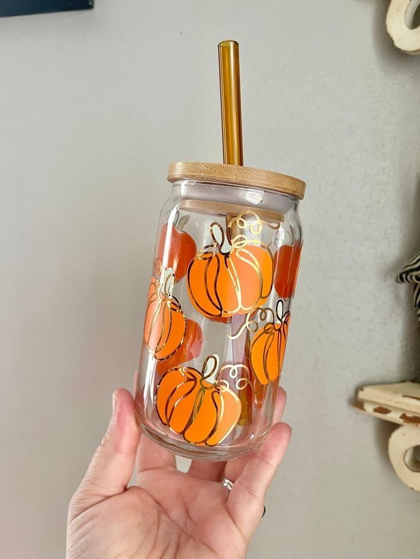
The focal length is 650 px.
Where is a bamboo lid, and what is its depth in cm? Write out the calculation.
Pixel: (236, 176)
Endpoints: (169, 167), (305, 185)
Size in the image = √((305 - 169)² + (185 - 167)²) = 137 px
Physical size ≈ 6.4 cm
Depth = focal length × physical size / size in the image = 650 × 6.4 / 137 = 30.4 cm
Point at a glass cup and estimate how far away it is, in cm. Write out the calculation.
Pixel: (217, 309)
Endpoints: (197, 457), (240, 167)
Size in the image = √((240 - 197)² + (457 - 167)²) = 293 px
Physical size ≈ 14.5 cm
Depth = focal length × physical size / size in the image = 650 × 14.5 / 293 = 32.2 cm
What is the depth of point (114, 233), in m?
0.432
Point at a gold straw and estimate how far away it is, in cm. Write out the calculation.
Pixel: (233, 160)
Endpoints: (230, 40), (244, 425)
Size in the image = √((244 - 230)² + (425 - 40)²) = 385 px
Physical size ≈ 19.2 cm
Depth = focal length × physical size / size in the image = 650 × 19.2 / 385 = 32.4 cm
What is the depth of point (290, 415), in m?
0.418
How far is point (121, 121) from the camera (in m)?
0.423
